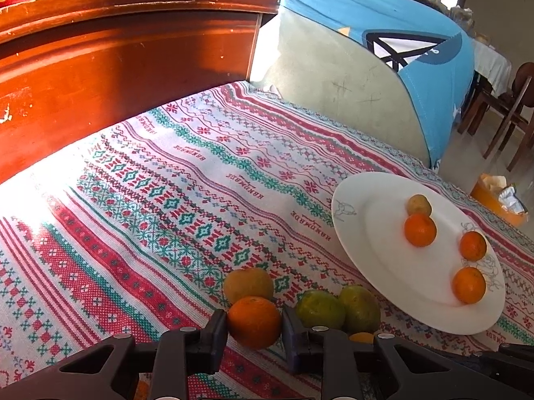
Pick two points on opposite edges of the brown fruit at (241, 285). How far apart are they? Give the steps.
Physical size ≈ 3.0 cm
Endpoints: (223, 288), (273, 282)
Apparent size = √((273 - 223)² + (288 - 282)²) = 50 px
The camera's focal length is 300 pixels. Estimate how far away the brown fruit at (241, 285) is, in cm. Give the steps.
Depth = focal length × physical size / apparent size = 300 × 3.0 / 50 = 18.0 cm
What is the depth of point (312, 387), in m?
0.16
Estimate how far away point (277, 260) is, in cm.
22.1
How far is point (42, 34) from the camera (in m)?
0.15
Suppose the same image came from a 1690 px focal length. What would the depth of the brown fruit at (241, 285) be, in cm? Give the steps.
Depth = focal length × physical size / apparent size = 1690 × 3.0 / 50 = 101.4 cm
